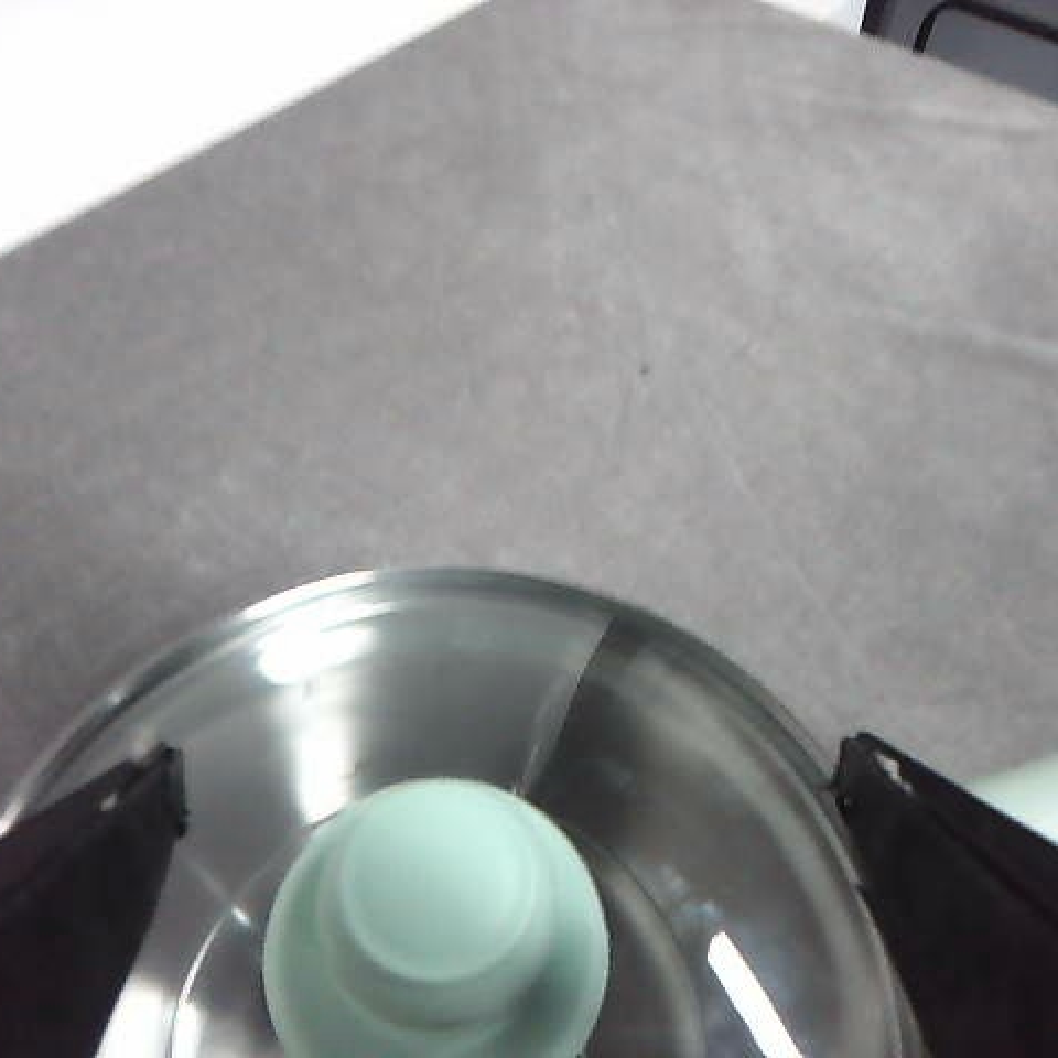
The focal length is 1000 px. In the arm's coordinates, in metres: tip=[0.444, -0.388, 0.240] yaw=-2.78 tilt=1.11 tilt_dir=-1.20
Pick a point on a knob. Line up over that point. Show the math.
Knob: at (435, 929)
Spot straight below the gripper: (521, 845)
Gap right in the picture ≈ -0.012 m
Gap up in the picture ≈ -0.011 m
Picture right, in the arm's axes = (cos(yaw), sin(yaw)) = (cos(-2.78), sin(-2.78)) = (-0.935, -0.354)
Picture up, in the arm's axes = (-sin(yaw), cos(yaw)) = (0.354, -0.935)
Move = gap right * picture right + gap up * picture up = -0.012 * (-0.935, -0.354) + (-0.011) * (0.354, -0.935) = (0.007, 0.015) m
Goal = tip + move = (0.444, -0.388) + (0.007, 0.015) = (0.451, -0.373) m
Length of the move = sqrt(0.007^2 + 0.015^2) = 0.017 m
Lined up to begin with (within 0.02 m)? 0.017 < 0.02, so yes
